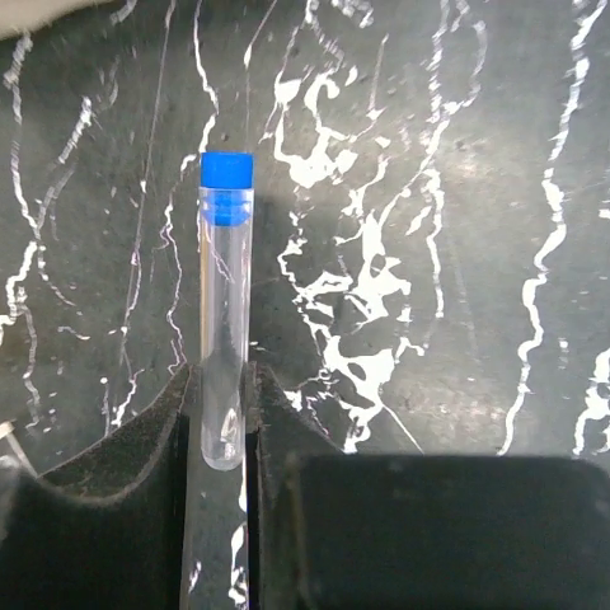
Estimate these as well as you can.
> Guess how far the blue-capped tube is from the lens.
Roughly 0.127 m.
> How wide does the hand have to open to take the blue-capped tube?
Roughly 0.012 m.
